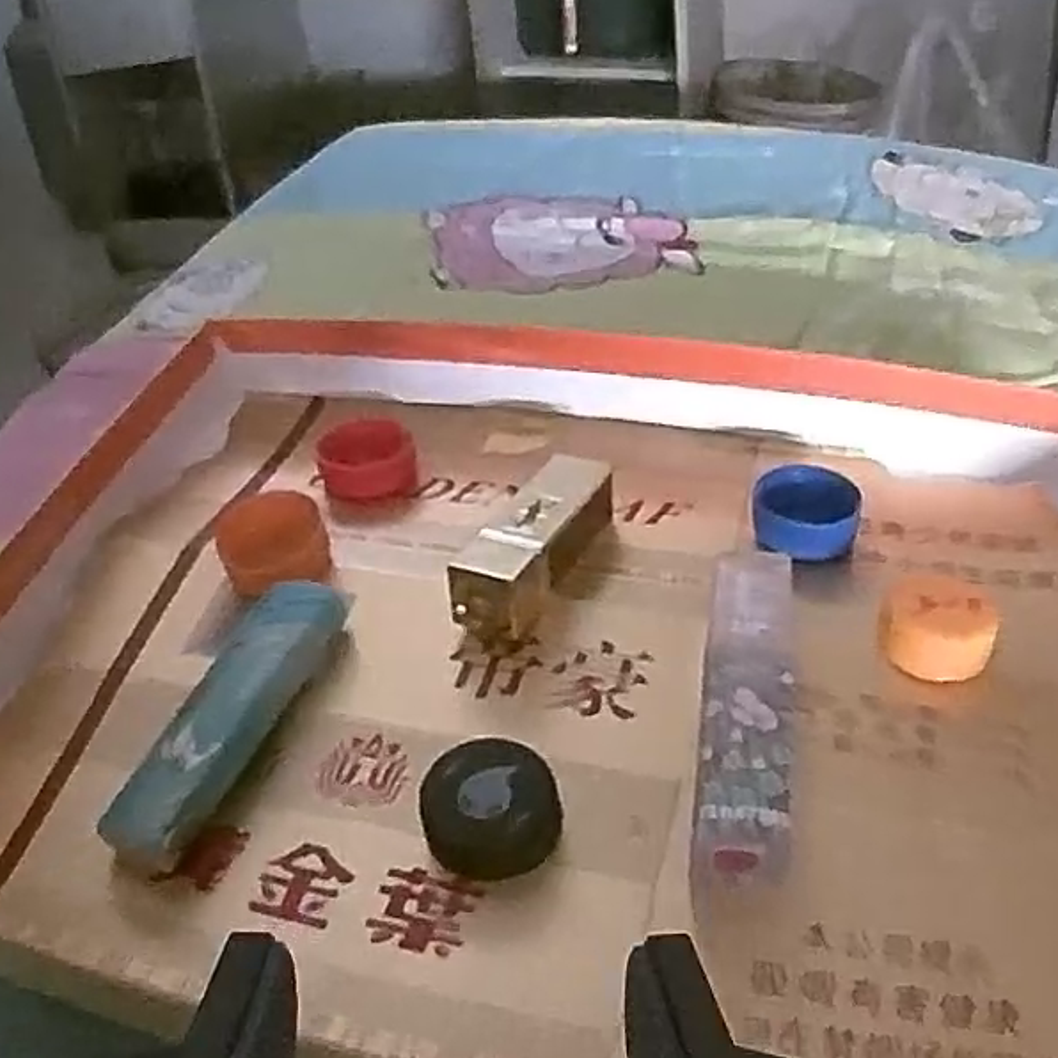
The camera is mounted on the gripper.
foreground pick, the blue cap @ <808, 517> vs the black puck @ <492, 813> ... black puck
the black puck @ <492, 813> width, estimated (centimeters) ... 2.9
